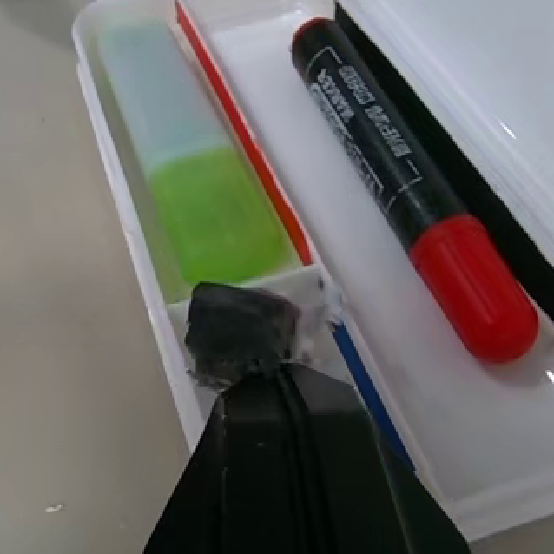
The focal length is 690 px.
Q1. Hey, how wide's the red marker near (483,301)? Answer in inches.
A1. ~0.6in

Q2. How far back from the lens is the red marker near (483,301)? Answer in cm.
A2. ~13.9cm

